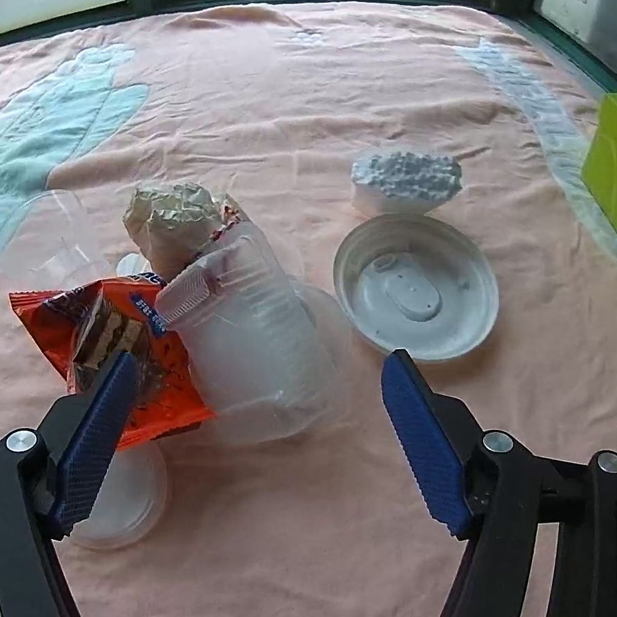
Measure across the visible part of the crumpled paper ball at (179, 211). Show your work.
Physical size ≈ 4.3 cm
Opposite edges: (138, 247), (206, 189)
Apparent size = √((206 − 138)² + (247 − 189)²) = 89 px
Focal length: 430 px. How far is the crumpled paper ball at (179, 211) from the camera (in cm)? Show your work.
Distance = focal length × physical size ÷ apparent size = 430 × 4.3 ÷ 89 = 20.8 cm
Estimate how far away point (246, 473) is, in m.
0.17
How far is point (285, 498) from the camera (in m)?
0.16
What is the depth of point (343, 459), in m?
0.17
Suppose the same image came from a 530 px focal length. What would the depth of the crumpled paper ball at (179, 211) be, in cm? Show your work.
Distance = focal length × physical size ÷ apparent size = 530 × 4.3 ÷ 89 = 25.6 cm
